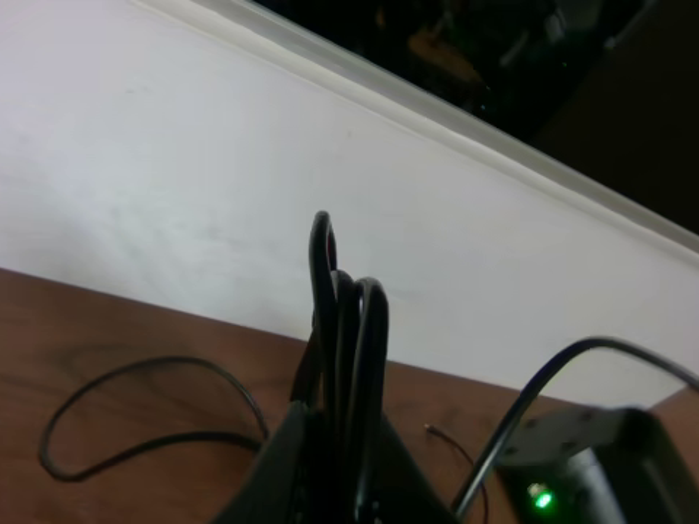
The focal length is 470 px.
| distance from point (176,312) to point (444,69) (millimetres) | 1947 |
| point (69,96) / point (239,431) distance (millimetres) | 389 |
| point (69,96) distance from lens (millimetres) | 408 |
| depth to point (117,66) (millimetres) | 396 |
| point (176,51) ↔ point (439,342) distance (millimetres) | 545 |
